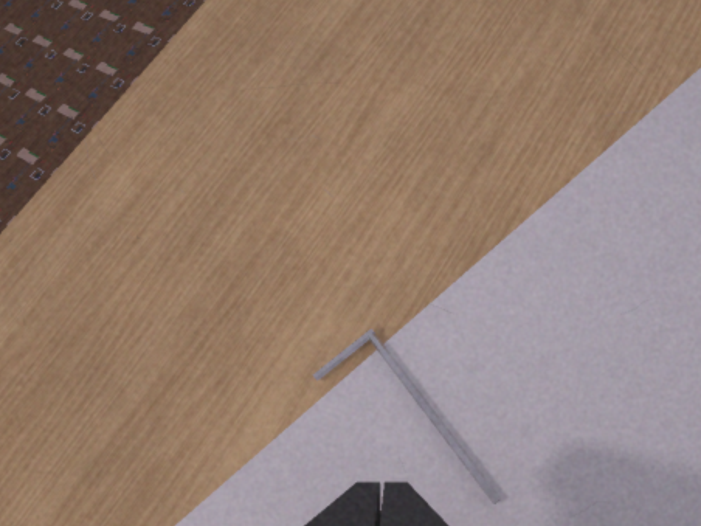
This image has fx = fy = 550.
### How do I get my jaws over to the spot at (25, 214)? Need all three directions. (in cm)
left 21.2 centimeters / up 4.7 centimeters / forward 17.9 centimeters

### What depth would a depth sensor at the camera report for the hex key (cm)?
21.1 centimeters

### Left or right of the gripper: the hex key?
right

